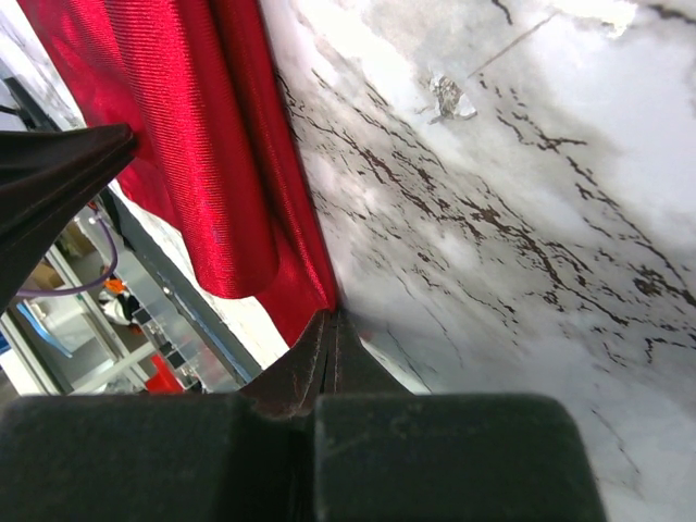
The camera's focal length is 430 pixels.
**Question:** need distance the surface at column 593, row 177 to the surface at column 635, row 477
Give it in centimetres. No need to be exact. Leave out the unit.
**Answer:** 7

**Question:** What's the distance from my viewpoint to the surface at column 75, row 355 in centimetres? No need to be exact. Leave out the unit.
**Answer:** 202

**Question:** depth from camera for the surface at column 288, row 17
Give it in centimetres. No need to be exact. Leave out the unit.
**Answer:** 9

